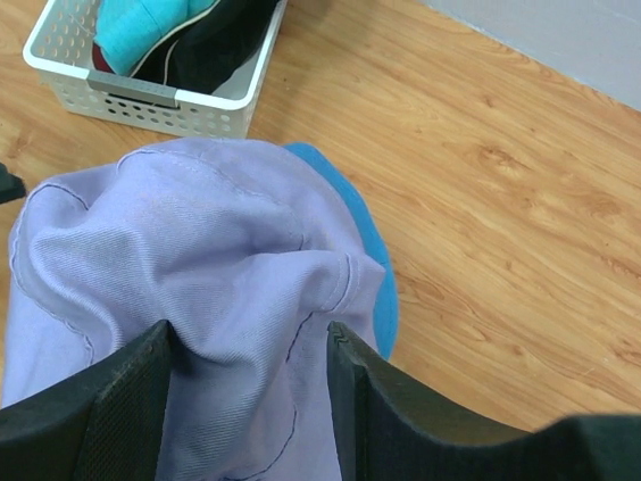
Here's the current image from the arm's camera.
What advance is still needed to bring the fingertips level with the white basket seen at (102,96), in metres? Roughly 0.339 metres
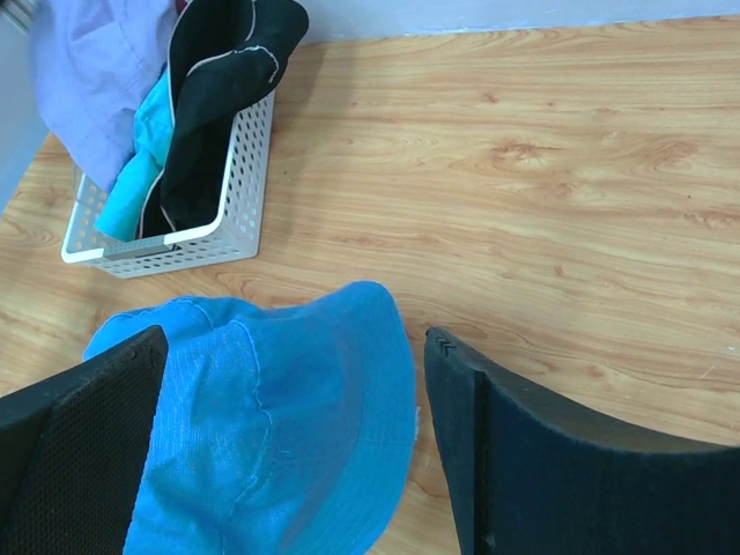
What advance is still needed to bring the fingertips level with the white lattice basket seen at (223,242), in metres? Roughly 0.259 metres
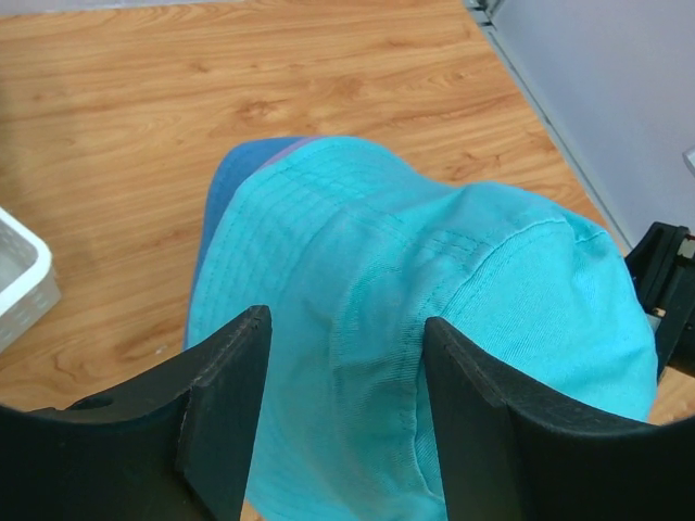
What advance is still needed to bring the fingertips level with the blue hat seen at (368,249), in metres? Roughly 0.045 metres
